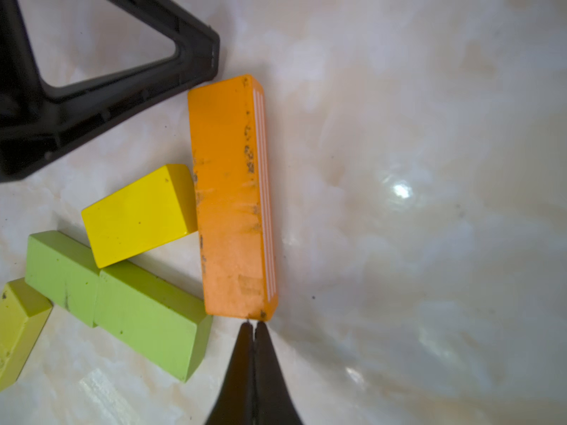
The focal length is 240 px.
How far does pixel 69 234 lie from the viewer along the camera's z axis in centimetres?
13.5

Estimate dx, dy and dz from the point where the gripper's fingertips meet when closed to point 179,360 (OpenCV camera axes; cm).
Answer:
(-3.7, 1.4, 0.9)

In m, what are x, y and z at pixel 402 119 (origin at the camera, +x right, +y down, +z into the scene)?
(0.041, -0.031, 0.087)

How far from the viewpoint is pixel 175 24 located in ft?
0.248

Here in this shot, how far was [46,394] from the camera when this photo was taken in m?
0.157

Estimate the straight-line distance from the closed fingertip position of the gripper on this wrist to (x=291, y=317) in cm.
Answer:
1.7

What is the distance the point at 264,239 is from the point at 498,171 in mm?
78

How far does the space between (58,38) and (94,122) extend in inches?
4.58

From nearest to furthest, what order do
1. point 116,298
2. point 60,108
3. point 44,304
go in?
point 60,108, point 116,298, point 44,304

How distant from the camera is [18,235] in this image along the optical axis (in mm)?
149

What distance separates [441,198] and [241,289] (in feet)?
0.251

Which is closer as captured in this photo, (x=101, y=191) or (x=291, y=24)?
(x=291, y=24)

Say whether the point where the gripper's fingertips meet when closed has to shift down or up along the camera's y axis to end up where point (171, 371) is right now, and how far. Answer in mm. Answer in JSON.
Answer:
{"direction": "down", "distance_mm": 20}

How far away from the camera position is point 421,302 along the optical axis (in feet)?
0.304

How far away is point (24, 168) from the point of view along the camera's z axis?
5.6 centimetres

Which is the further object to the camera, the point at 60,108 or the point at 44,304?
the point at 44,304

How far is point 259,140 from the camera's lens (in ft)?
0.284

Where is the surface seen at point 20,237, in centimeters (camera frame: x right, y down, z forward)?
(-18.5, 1.7, 14.8)

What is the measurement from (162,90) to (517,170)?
12.0 cm

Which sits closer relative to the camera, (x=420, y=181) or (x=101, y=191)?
(x=420, y=181)

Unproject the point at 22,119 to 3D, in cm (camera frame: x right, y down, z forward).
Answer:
(-6.5, -2.1, 5.1)

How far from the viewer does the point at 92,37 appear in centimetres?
11.6

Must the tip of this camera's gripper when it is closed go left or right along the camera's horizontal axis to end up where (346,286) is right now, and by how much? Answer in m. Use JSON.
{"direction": "right", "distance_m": 0.034}

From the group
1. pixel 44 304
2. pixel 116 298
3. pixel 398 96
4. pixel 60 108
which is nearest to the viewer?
pixel 60 108

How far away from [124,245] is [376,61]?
5.06 inches

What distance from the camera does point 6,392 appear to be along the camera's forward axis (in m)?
0.171

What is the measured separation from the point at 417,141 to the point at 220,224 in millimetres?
76
